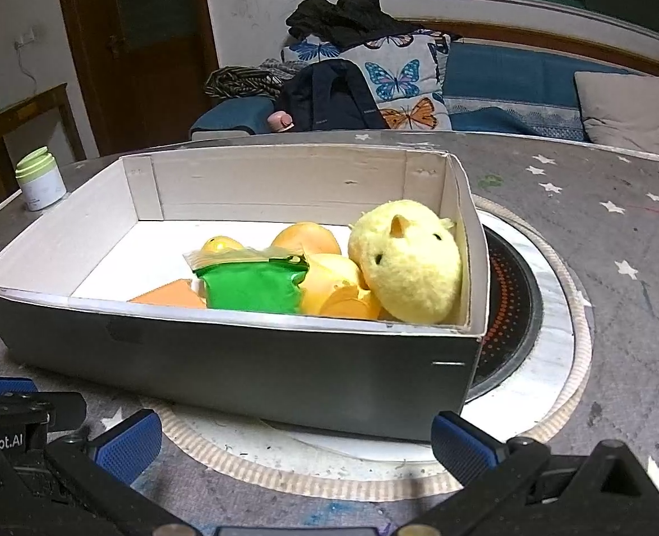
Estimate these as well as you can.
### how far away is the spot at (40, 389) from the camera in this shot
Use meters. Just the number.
0.210

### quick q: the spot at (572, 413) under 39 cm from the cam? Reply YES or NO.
YES

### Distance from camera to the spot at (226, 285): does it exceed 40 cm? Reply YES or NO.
NO

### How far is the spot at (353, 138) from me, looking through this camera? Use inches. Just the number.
21.0

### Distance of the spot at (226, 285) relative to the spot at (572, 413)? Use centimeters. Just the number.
18.4

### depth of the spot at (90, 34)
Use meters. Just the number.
1.815

